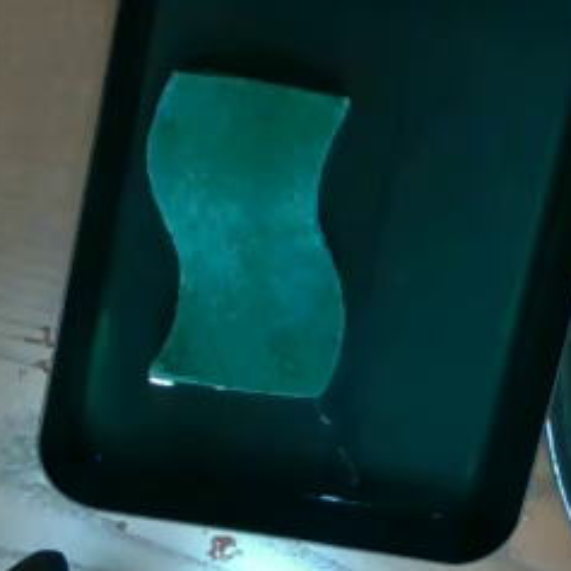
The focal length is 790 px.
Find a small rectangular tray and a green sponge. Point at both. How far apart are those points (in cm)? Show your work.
Small rectangular tray: pixel (437, 1), depth ≈ 31.4 cm
Green sponge: pixel (244, 133), depth ≈ 28.4 cm
Difference in the image plane ≈ 9.5 cm
Depth difference = 31.4 − 28.4 = 3.0 cm
Total distance = √(difference in the image plane² + depth difference²) = √(9.5² + 3.0²) = 10.0 cm
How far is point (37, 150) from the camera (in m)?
0.304
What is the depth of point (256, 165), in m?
0.287
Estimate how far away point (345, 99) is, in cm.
29.0
